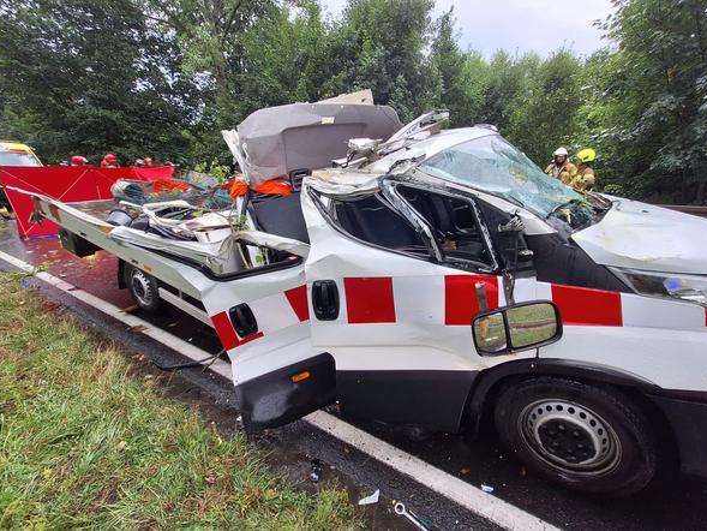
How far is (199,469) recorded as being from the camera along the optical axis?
2130 mm

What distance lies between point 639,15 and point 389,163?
747 cm

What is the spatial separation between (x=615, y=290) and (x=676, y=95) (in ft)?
25.1

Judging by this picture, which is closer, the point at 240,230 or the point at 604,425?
the point at 604,425

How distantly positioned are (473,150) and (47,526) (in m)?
2.92

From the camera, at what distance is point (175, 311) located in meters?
4.40

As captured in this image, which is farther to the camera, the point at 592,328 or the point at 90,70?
the point at 90,70

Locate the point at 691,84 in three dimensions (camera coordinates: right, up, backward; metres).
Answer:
(5.98, 3.19, -6.39)

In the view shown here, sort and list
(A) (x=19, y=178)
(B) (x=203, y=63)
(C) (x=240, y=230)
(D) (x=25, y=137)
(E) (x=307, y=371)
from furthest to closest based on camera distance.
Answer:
(D) (x=25, y=137)
(B) (x=203, y=63)
(A) (x=19, y=178)
(C) (x=240, y=230)
(E) (x=307, y=371)

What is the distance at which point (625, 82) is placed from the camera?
24.0ft

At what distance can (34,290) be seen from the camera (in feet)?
16.2

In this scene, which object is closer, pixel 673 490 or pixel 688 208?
pixel 673 490

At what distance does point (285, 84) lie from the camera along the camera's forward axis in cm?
1121

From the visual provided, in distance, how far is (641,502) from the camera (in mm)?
1834

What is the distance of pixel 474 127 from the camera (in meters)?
2.69

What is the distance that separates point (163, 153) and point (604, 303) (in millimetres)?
16393

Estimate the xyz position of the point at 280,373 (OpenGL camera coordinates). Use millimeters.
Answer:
(-437, -650, -2301)

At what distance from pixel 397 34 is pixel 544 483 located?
11225mm

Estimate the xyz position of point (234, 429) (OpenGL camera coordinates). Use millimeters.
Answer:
(-785, -1092, -2547)

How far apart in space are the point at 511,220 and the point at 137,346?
3.55m

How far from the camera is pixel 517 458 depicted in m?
2.07

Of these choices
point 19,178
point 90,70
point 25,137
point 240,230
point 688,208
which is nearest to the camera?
point 240,230

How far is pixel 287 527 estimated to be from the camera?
1.77 meters
